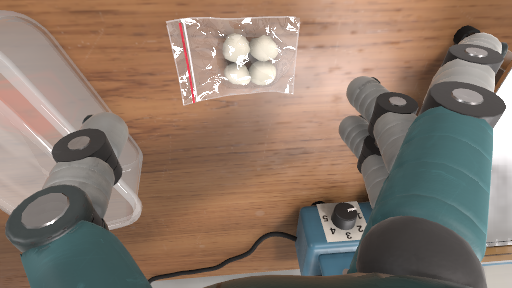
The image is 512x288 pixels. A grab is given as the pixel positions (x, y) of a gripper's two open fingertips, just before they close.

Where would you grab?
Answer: [[207, 57], [290, 57]]

